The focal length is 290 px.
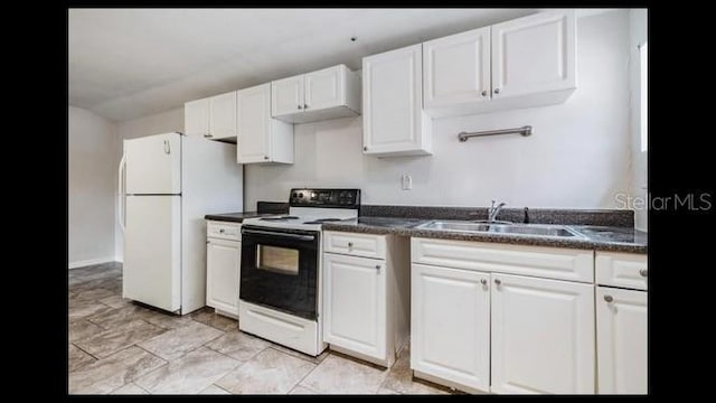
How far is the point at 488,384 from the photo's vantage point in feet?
4.70

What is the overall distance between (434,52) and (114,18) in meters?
2.13

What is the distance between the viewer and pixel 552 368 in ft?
4.30

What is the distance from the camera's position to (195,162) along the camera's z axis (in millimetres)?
2617

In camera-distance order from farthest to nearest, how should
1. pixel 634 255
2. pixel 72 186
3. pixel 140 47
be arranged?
1. pixel 72 186
2. pixel 140 47
3. pixel 634 255

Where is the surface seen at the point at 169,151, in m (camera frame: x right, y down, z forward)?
(-1.58, -0.42, 2.46)

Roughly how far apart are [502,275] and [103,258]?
5446mm

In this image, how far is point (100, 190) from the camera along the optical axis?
438cm

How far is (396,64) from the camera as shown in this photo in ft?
6.60

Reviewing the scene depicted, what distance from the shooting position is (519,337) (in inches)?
53.8

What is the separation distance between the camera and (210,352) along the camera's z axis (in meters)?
1.94

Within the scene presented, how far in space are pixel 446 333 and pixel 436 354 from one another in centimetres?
13

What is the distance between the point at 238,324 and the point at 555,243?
2.22m

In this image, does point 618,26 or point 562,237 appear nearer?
point 562,237

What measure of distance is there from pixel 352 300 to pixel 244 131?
1860 millimetres

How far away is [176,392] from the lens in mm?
1550

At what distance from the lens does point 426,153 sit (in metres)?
2.19

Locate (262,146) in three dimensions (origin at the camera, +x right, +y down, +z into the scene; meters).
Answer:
(-0.87, -0.50, 2.66)

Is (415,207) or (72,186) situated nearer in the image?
(415,207)

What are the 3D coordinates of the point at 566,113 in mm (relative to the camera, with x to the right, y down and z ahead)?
(1307, -550, 1839)

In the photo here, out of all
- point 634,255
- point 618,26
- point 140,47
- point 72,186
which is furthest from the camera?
point 72,186

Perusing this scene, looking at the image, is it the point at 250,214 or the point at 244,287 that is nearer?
the point at 244,287

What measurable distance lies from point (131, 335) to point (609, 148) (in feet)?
11.3
